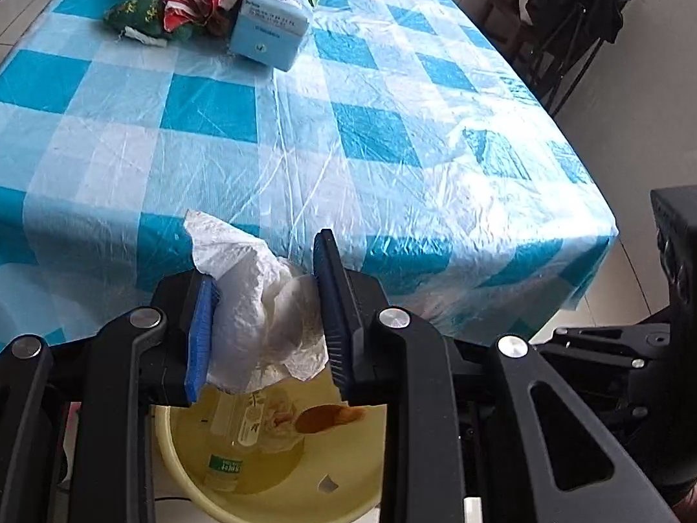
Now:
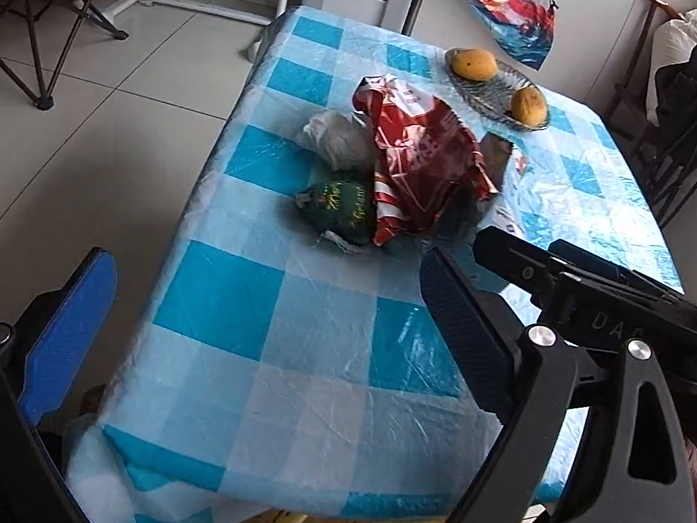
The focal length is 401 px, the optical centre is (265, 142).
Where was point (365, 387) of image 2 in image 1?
[157, 129]
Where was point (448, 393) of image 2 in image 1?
[245, 139]
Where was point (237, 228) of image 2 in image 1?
[57, 40]
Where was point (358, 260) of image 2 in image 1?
[158, 51]
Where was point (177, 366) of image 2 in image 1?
out of view
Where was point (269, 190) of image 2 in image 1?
[87, 18]
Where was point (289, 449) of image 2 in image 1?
[83, 175]
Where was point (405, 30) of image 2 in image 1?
out of view
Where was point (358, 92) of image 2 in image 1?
out of view
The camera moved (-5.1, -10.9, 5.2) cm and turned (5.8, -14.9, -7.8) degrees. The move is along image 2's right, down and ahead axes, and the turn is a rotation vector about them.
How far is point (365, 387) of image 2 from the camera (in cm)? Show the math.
In image 1: (157, 129)
Lens distortion: too large to triangulate
Depth ≈ 16.5 cm
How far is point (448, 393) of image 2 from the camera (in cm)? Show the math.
In image 1: (245, 139)
Lens distortion: too large to triangulate
Depth ≈ 16.3 cm
